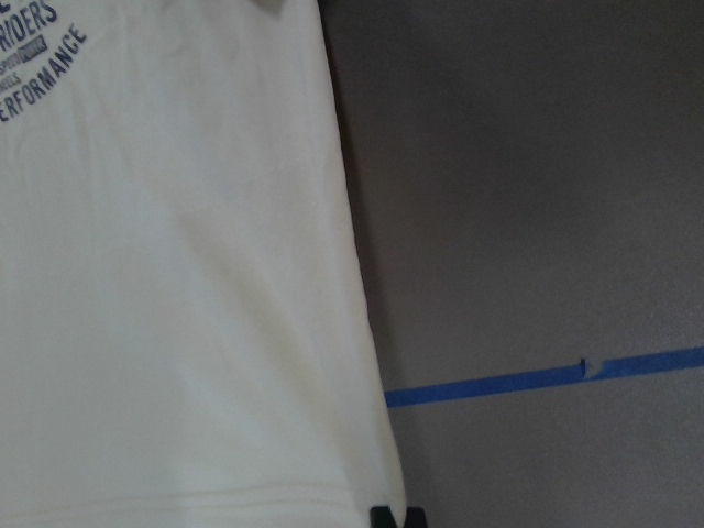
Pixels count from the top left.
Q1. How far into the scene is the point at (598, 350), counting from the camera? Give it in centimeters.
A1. about 24 cm

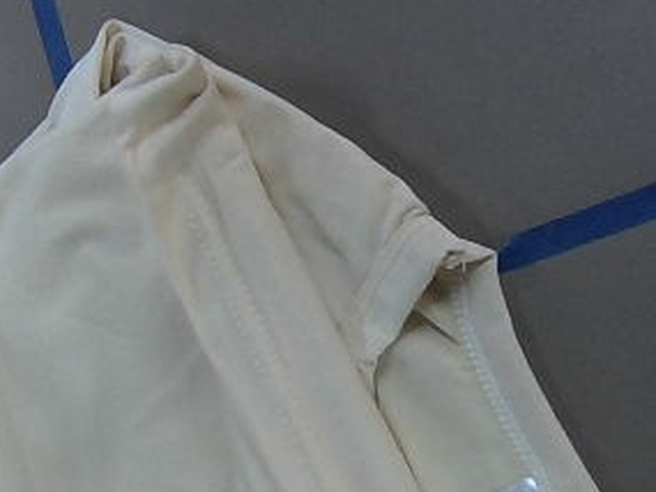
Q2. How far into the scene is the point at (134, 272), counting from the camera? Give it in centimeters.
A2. about 35 cm

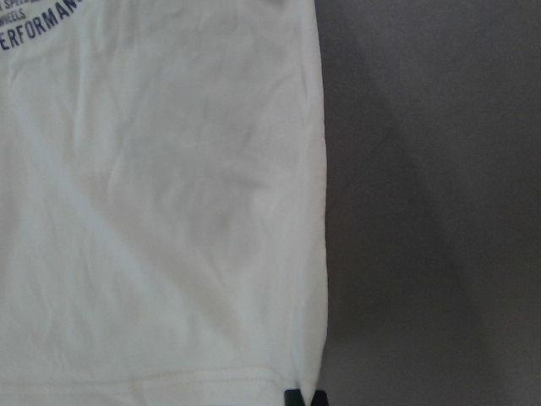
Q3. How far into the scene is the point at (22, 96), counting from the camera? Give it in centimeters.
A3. about 24 cm

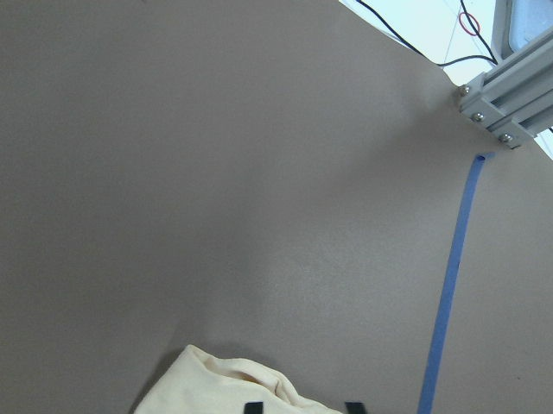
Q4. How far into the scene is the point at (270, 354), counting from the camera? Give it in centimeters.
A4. about 22 cm

